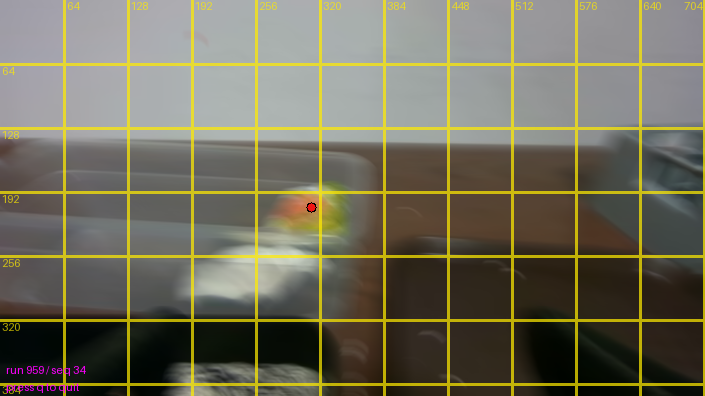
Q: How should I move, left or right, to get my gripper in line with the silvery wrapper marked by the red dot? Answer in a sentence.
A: To line up with the silvery wrapper marked by the red dot, the gripper must shift left.
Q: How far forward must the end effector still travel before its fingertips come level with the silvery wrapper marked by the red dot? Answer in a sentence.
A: Ignoring sideways offset, the silvery wrapper marked by the red dot is ahead of the fingertips along the gripper's pointing direction by 21.7 centimetres.
